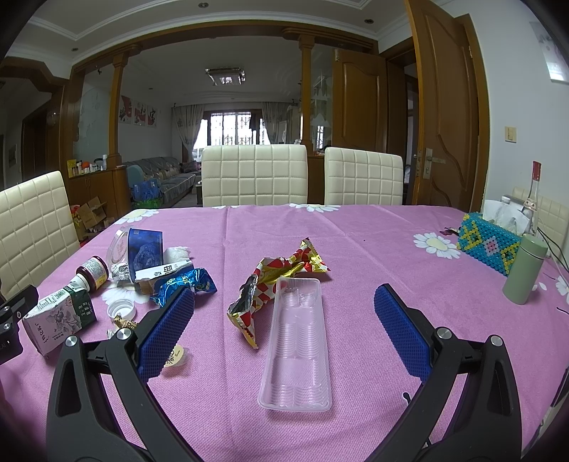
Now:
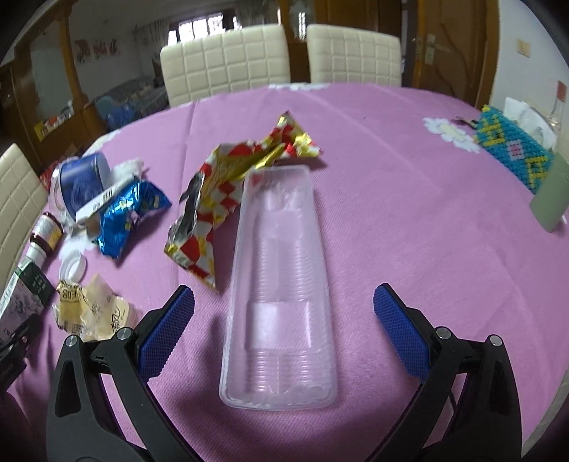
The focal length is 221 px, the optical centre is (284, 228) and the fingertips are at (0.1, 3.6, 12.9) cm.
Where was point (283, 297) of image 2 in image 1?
[298, 356]
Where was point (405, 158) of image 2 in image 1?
[391, 273]
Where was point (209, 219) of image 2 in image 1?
[254, 305]
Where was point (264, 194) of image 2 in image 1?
[287, 295]
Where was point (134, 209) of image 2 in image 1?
[194, 286]
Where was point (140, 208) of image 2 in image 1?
[197, 287]
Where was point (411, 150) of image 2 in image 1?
[398, 265]
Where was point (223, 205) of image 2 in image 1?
[260, 298]
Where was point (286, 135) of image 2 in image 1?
[305, 255]
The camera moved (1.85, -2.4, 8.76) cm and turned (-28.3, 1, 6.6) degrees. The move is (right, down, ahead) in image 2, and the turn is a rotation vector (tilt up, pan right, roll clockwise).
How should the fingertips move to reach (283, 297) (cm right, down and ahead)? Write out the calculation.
Same point in image 1: (298, 356)
Lens distortion: too large to triangulate
Depth by eye ≈ 13.1 cm
Right of the camera ≈ 0.0 cm
Down from the camera ≈ 4.3 cm
From the fingertips = (right, down, depth) - fingertips = (0.0, 4.3, 13.1) - (0.1, 3.6, 12.9) = (-0.1, 0.7, 0.2) cm
Would the fingertips close on that exact spot? yes
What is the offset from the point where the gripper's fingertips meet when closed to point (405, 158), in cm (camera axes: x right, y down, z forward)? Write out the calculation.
Same point in image 1: (391, 273)
Lens distortion: too large to triangulate
Depth by eye ≈ 23.3 cm
Right of the camera ≈ 15.0 cm
Down from the camera ≈ -8.6 cm
From the fingertips = (right, down, depth) - fingertips = (15.0, -8.6, 23.3) - (0.1, 3.6, 12.9) = (14.9, -12.2, 10.4) cm
Would the fingertips close on that exact spot? no
